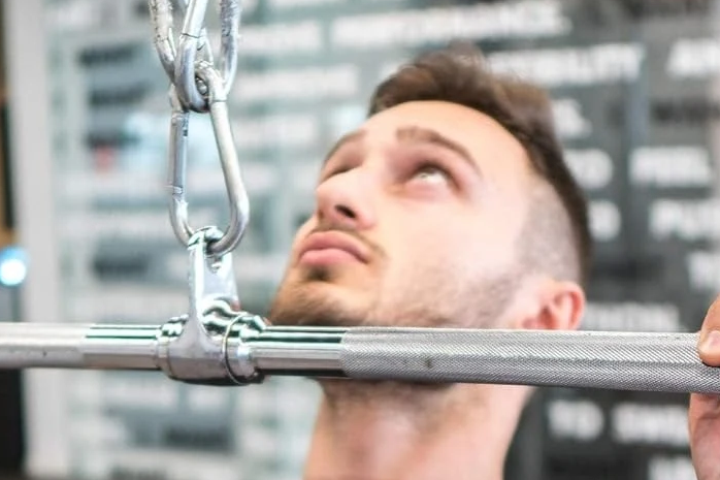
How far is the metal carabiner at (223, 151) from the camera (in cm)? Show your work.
Edge pixels: (215, 69), (222, 256)
Actual span ≈ 10.7 cm
Apparent span = √((222 - 215)² + (256 - 69)²) = 187 px
Focal length ≈ 1510 px
Depth = focal length × actual span / apparent span = 1510 × 10.7 / 187 = 86.4 cm
